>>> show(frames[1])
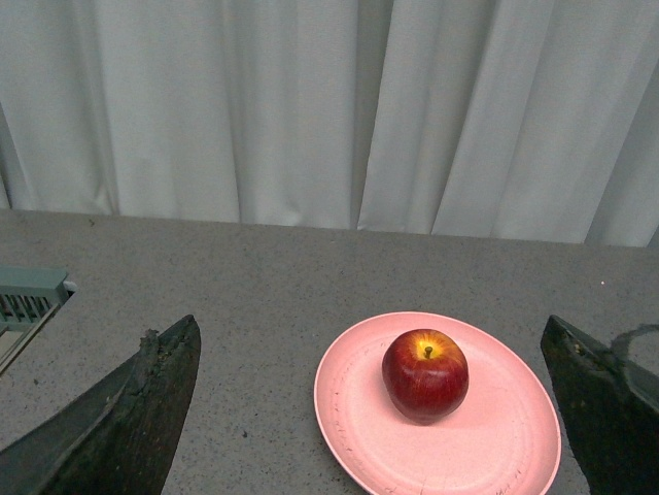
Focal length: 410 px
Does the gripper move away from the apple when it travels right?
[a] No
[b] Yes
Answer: a
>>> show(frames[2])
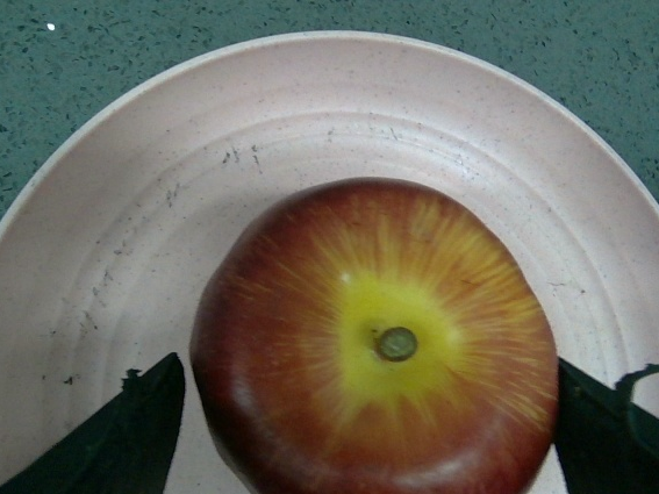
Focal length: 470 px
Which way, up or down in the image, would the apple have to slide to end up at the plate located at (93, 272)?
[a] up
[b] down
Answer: a
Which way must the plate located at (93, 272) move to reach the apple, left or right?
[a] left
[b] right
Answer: b
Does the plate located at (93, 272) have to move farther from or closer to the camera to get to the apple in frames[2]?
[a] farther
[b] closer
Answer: b
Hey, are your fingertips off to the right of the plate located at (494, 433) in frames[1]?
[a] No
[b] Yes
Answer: a
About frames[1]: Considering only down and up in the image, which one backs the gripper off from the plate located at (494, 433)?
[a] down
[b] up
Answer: b
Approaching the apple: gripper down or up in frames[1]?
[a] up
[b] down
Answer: b
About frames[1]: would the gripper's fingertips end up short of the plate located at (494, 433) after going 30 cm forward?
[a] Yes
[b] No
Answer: b
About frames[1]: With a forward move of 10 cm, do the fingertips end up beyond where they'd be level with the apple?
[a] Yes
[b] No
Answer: b
